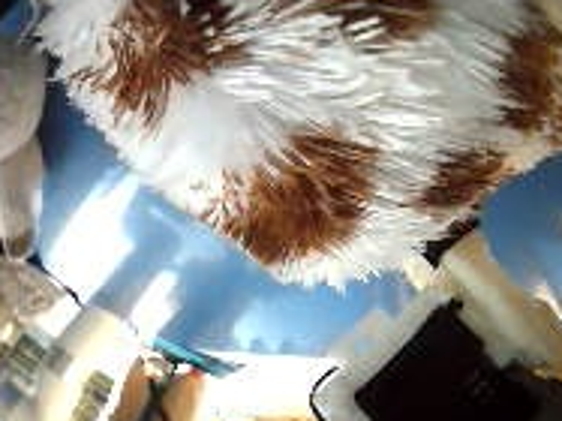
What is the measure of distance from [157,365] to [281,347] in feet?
2.29

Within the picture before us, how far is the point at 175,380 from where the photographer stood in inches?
29.68

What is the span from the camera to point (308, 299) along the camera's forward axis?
137 mm

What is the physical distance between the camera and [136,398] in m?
0.60

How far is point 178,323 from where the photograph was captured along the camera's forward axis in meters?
0.20

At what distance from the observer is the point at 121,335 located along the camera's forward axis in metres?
0.33

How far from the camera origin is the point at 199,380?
840mm

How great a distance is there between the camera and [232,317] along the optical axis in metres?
0.17

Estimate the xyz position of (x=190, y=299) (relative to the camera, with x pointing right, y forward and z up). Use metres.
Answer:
(-0.074, 0.169, -0.071)

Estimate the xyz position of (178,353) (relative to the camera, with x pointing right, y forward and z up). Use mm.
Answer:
(-216, 393, -298)

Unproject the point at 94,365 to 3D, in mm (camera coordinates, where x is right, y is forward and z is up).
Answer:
(-327, 259, -259)

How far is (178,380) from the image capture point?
76.4cm

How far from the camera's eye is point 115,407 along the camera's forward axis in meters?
0.53
